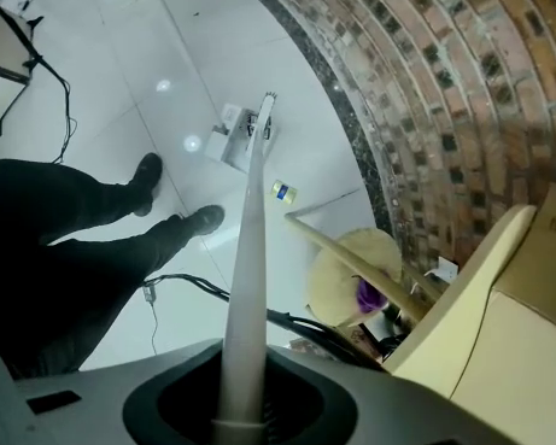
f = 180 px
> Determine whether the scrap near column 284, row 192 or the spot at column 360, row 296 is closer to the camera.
The spot at column 360, row 296
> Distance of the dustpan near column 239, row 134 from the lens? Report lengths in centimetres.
71.9 cm
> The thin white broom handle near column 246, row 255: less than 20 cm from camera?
Yes
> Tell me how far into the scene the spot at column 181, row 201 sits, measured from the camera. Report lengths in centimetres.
72.0 cm
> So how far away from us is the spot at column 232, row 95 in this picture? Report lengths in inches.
27.3 in
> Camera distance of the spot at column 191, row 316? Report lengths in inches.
31.3 in
